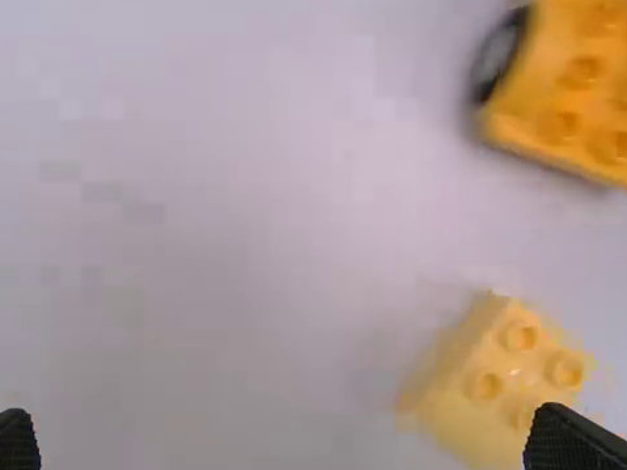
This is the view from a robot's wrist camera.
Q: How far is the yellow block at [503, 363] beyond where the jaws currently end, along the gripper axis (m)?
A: Approx. 0.044m.
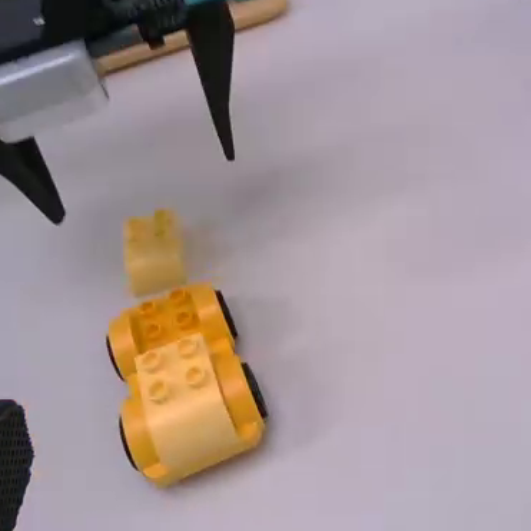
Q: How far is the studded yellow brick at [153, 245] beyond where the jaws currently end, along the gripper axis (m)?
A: Approx. 0.219m.
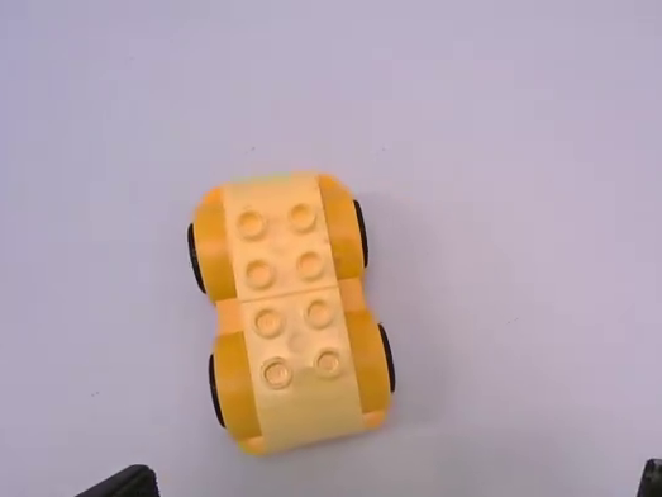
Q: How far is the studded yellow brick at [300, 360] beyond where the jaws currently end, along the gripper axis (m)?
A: Approx. 0.059m.
